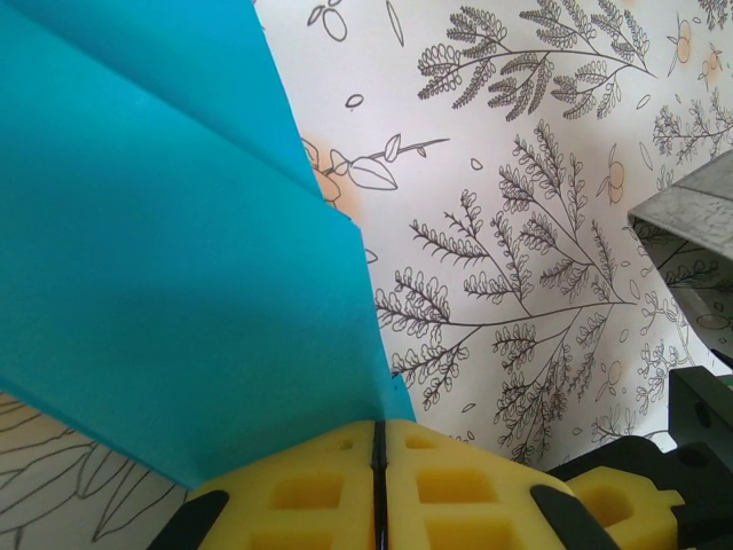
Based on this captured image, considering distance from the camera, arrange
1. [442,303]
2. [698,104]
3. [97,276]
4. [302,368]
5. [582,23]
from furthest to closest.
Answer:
[698,104] > [582,23] > [442,303] > [302,368] > [97,276]

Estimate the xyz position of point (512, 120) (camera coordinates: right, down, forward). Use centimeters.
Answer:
(3.6, -3.9, 11.3)

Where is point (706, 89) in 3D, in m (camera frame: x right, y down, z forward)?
(0.138, -0.076, 0.182)

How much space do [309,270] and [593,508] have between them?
9.3cm

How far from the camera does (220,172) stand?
0.221ft

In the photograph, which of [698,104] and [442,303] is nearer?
[442,303]

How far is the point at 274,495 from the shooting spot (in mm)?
65

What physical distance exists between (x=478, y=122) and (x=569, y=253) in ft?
0.177

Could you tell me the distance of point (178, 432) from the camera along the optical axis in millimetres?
69

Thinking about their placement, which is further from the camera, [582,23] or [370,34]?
[582,23]

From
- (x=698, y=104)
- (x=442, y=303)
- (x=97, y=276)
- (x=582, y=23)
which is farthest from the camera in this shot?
(x=698, y=104)

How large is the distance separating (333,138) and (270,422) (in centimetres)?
5.3

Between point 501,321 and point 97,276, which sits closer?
point 97,276

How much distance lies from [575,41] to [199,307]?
12.5 centimetres

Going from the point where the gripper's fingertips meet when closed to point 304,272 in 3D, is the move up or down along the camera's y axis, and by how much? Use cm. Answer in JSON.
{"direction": "up", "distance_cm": 3.5}

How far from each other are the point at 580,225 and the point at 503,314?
4.3 cm

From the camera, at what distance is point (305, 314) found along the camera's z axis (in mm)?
80

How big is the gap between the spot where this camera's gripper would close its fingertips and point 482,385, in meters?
0.036

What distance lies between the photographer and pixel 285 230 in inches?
2.96

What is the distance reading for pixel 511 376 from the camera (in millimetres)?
123

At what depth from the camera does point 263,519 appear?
57 mm

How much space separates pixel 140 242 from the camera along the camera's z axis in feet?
0.203

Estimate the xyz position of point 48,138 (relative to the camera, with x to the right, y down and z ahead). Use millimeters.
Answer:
(-40, -17, 54)

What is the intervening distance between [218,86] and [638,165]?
14.6 centimetres

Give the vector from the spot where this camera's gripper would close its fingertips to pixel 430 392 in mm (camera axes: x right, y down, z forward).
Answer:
(12, -7, 11)

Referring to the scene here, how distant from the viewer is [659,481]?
0.332 feet

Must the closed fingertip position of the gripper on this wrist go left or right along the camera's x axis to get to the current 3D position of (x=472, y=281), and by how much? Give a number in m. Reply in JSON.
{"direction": "right", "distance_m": 0.023}
